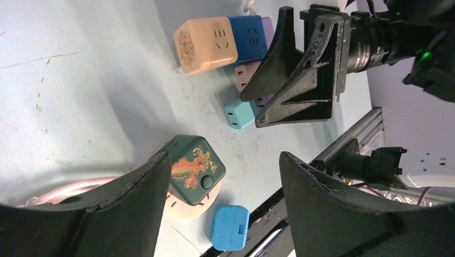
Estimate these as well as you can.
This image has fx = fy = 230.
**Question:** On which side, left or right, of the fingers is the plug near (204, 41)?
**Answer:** Left.

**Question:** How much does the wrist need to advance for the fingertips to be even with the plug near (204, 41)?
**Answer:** 16.5 cm.

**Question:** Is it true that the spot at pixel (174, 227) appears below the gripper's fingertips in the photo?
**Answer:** Yes.

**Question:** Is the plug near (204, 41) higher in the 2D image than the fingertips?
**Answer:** Yes.

